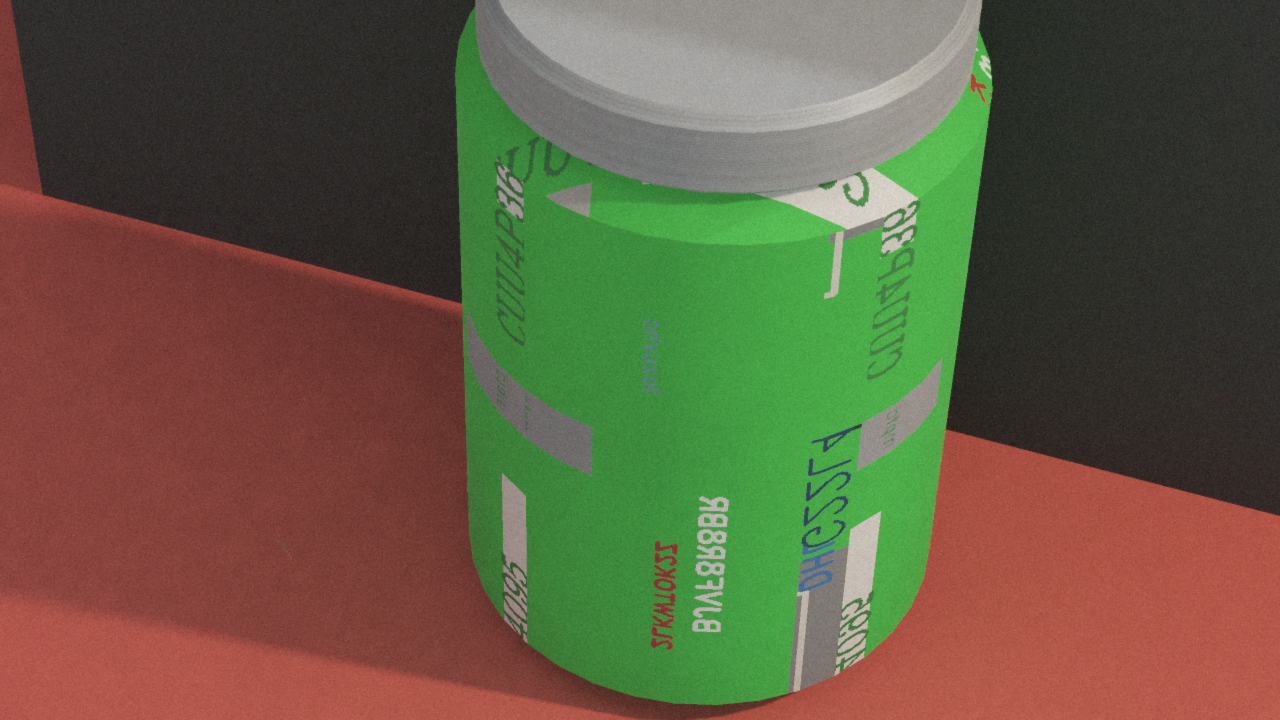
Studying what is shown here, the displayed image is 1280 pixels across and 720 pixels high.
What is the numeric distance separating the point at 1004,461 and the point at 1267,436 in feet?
0.160

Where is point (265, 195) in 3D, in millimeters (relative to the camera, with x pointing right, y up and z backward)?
(-72, 32, -555)

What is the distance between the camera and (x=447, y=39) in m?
0.512

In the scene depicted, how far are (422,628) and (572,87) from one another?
0.429ft

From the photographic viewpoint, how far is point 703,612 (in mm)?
463

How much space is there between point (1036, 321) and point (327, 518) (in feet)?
0.431

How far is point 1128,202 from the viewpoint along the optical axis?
19.08 inches

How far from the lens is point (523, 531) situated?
46.9cm

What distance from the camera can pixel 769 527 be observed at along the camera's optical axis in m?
0.450

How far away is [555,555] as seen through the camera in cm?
46.6

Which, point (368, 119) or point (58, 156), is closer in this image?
point (368, 119)

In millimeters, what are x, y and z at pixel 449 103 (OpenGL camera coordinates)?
(-35, 47, -522)

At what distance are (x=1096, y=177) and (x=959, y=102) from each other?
0.066 meters

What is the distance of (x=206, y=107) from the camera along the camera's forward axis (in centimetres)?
54.4

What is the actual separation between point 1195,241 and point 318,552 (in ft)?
0.532

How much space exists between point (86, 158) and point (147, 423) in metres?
0.064

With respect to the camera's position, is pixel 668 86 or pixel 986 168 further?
pixel 986 168

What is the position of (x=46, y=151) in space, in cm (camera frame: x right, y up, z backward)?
(-11.7, 4.1, -56.7)

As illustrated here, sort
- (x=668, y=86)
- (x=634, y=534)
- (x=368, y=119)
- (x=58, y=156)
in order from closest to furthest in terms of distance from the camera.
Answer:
(x=668, y=86), (x=634, y=534), (x=368, y=119), (x=58, y=156)

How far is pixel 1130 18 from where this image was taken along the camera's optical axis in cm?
45.9

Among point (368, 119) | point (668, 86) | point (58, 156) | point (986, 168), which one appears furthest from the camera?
point (58, 156)

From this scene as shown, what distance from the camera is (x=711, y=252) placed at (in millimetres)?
408

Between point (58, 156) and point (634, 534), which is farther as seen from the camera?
point (58, 156)
